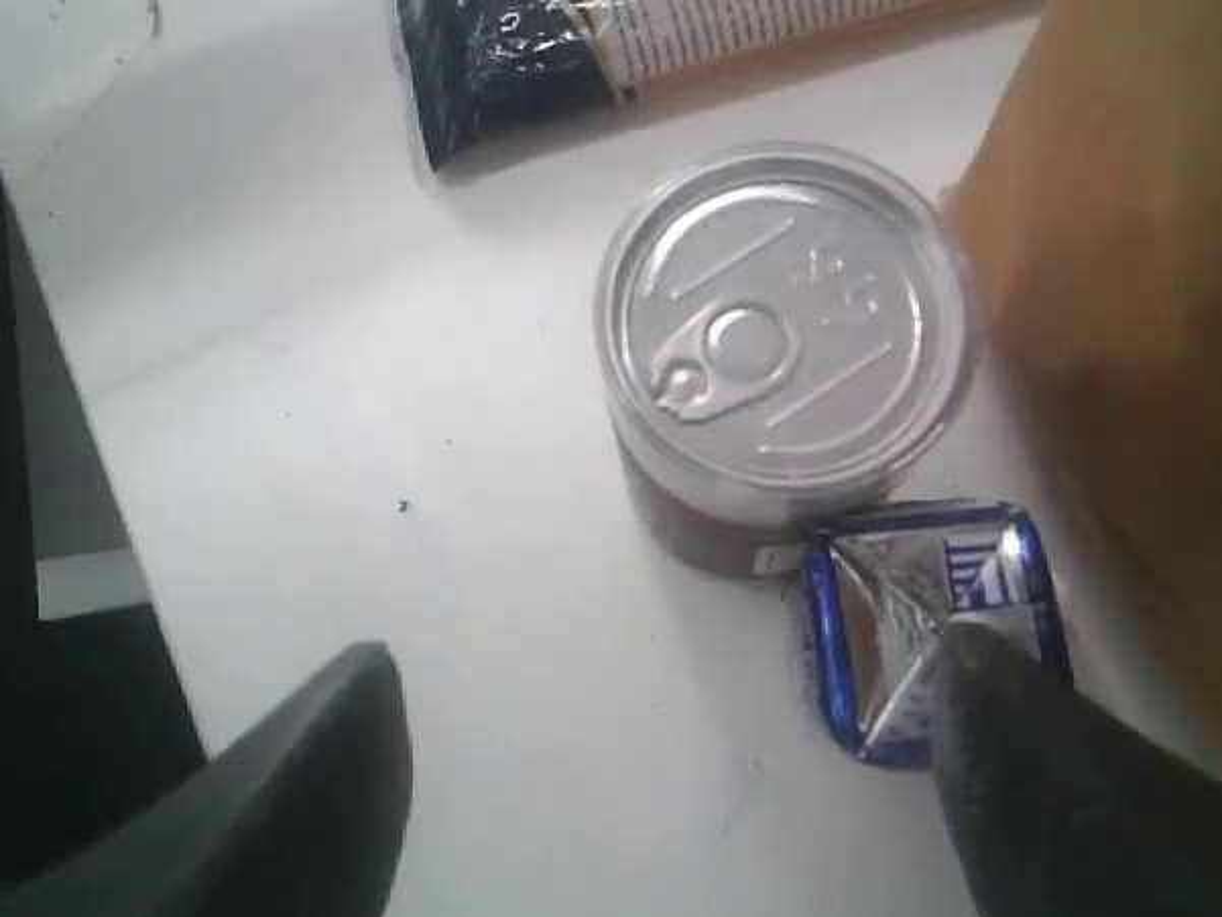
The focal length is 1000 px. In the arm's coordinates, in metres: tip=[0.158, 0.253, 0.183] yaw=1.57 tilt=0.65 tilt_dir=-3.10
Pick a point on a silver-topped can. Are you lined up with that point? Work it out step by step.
Silver-topped can: pixel (783, 295)
Spot straight below the gripper: (656, 738)
Gap right in the image ≈ 0.024 m
Gap up in the image ≈ 0.083 m
Image right, in the arm's axes = (cos(yaw), sin(yaw)) = (cos(1.57), sin(1.57)) = (0.001, 1.000)
Image up, in the arm's axes = (-sin(yaw), cos(yaw)) = (-1.000, 0.001)
Move = gap right * image right + gap up * image up = 0.024 * (0.001, 1.000) + 0.083 * (-1.000, 0.001) = (-0.083, 0.024) m
New position = tip + move = (0.158, 0.253) + (-0.083, 0.024) = (0.075, 0.277) m
Length of the move = sqrt((-0.083)^2 + 0.024^2) = 0.086 m
Lined up (within 0.02 m)? 0.086 >= 0.02, so no
